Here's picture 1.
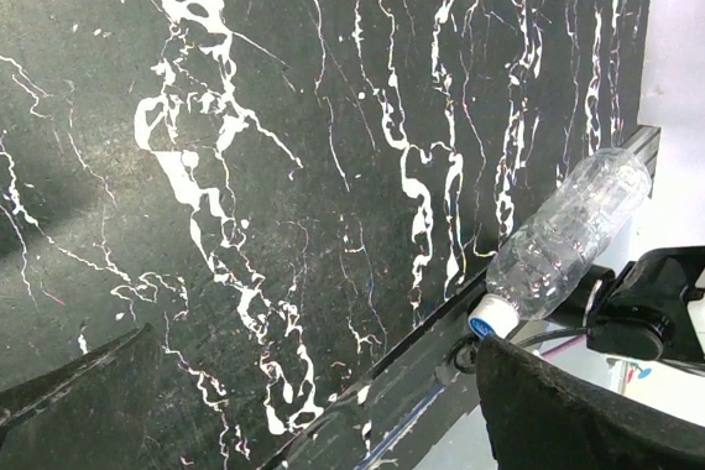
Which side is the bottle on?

Right.

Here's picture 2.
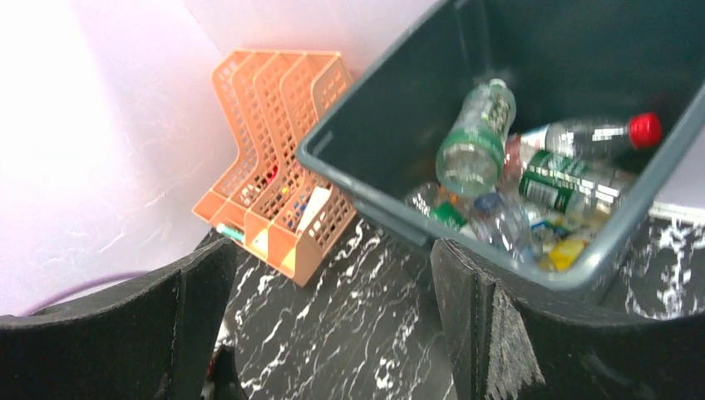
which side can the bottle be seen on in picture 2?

Right.

